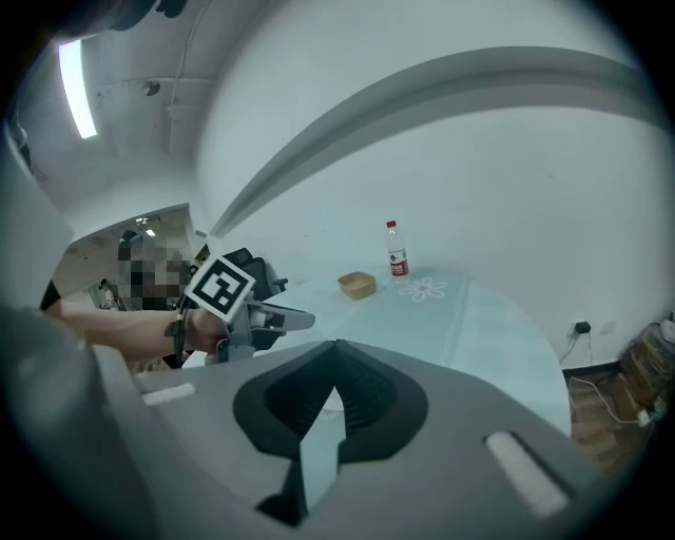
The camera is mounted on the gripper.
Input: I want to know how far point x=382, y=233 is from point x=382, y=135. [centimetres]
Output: 46 cm
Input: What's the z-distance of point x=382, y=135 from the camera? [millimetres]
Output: 586 mm
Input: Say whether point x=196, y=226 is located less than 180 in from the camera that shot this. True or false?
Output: true
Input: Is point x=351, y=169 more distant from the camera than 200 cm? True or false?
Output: false
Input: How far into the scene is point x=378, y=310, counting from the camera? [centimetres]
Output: 46 cm
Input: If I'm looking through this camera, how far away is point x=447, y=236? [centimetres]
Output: 59 cm
